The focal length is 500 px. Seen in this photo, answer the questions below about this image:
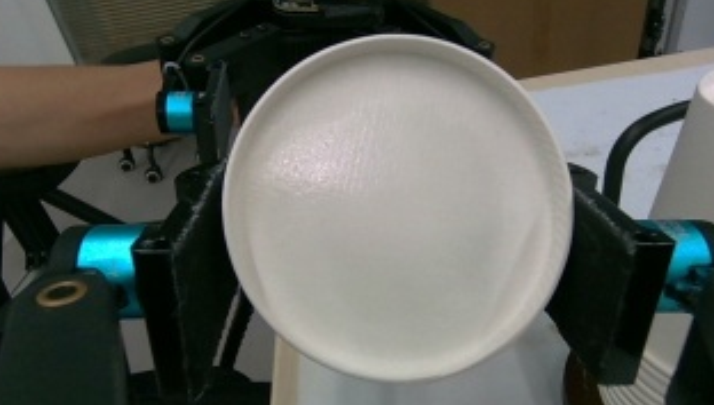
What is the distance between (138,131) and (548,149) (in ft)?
1.136

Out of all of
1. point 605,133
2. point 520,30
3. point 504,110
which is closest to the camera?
point 504,110

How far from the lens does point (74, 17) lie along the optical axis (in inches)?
86.81

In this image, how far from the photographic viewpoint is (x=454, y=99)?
9.5 centimetres

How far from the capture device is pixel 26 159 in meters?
0.380

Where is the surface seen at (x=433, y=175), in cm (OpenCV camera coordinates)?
(1.4, -0.5, 9.4)

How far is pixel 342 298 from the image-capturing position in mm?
92

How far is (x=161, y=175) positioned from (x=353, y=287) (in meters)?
1.874

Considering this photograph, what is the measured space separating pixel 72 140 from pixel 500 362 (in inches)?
13.38

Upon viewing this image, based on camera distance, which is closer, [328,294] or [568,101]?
[328,294]

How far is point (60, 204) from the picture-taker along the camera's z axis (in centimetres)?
136.5

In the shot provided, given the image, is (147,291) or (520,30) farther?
(520,30)

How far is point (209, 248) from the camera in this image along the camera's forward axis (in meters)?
0.088

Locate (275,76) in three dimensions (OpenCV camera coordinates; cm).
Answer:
(-3.4, -5.3, 21.1)

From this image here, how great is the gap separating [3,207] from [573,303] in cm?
155.8

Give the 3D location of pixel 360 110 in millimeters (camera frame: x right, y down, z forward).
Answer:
(1, -17, 95)

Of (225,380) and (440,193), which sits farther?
(225,380)

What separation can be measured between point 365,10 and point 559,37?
194.0cm

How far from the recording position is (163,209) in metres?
1.628

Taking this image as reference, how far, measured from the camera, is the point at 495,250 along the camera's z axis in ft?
0.304

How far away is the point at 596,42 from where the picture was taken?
1.947m

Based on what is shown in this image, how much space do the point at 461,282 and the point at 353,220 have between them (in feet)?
0.075

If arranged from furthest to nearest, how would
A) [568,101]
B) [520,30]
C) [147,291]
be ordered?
[520,30]
[568,101]
[147,291]
